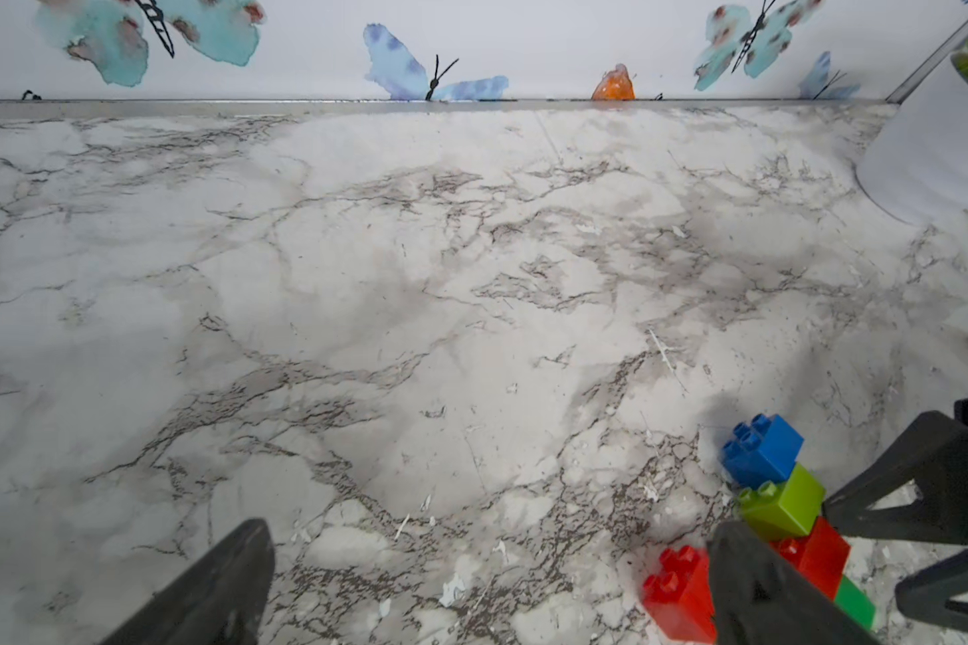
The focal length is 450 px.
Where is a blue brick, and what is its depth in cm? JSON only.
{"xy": [758, 458], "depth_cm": 24.7}
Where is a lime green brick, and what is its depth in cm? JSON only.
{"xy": [780, 511], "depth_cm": 23.1}
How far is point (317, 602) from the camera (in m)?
0.195
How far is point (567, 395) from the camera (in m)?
0.274
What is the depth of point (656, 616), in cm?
21.6
